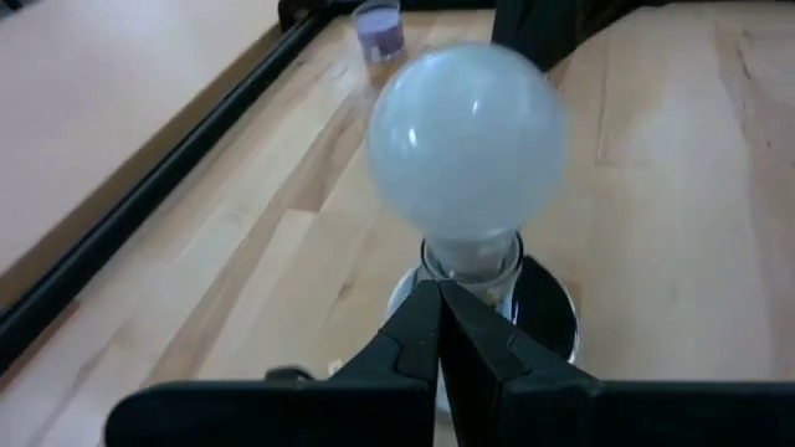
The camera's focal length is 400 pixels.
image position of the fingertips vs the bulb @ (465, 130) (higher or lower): lower
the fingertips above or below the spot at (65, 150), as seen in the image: below
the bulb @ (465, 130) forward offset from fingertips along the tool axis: 0.4 inches
